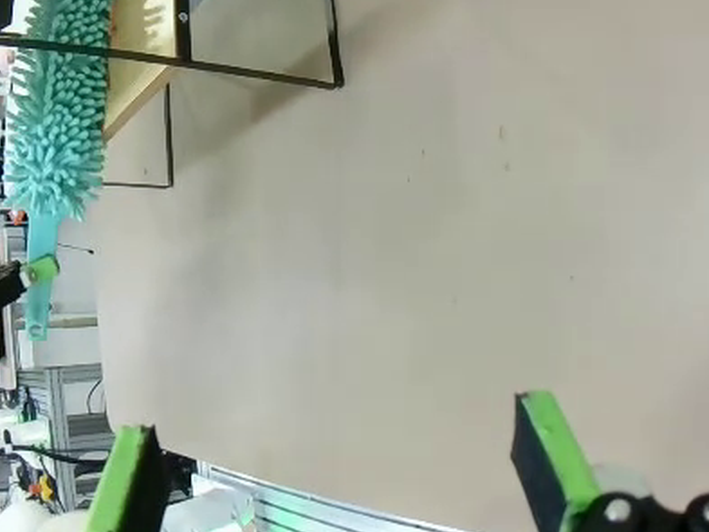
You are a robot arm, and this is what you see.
foreground pick, the surface at (457,440) vs the surface at (217,395) ... The surface at (457,440)
camera distance the surface at (154,154) minus the surface at (220,119) ... 173mm
estimated depth of the surface at (123,320) ... 1060mm
closer to viewer the surface at (444,307) vs the surface at (112,287) ... The surface at (444,307)
measured distance the surface at (154,154) to the surface at (217,395) ... 384mm
